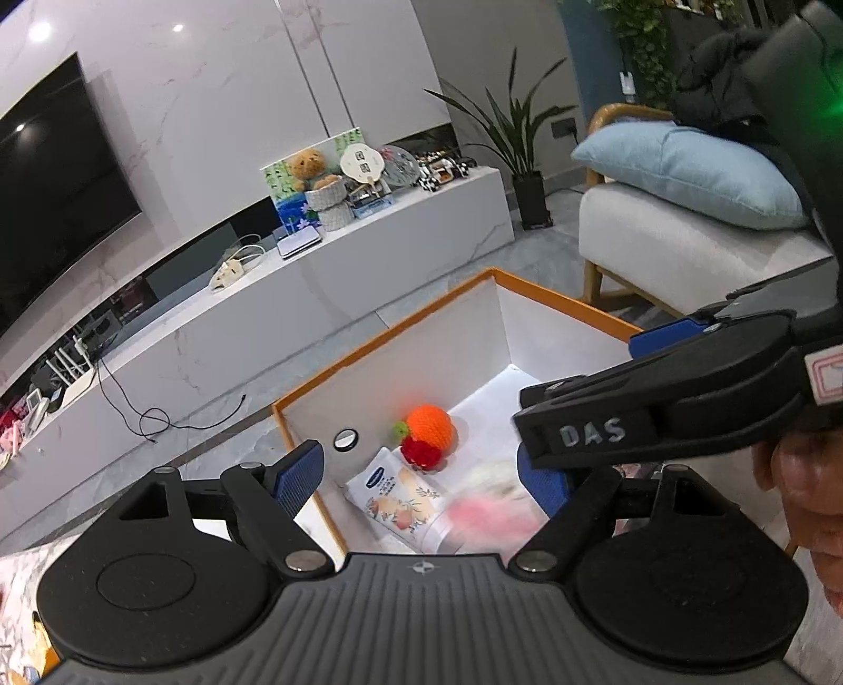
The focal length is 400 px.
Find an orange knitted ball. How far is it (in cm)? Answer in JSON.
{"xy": [428, 422], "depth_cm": 32.2}
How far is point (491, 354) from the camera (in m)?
0.37
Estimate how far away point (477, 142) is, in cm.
149.4
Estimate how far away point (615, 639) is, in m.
0.04
